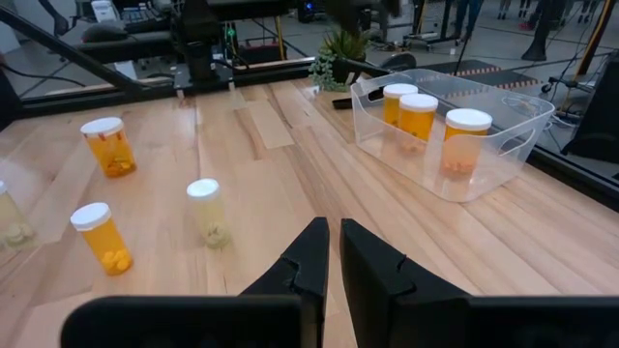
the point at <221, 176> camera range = 40.2 centimetres
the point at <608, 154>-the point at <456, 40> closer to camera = The point at <608, 154>
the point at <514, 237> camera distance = 29.0 centimetres
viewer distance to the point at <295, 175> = 39.6 centimetres
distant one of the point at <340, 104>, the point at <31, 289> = The point at <340, 104>
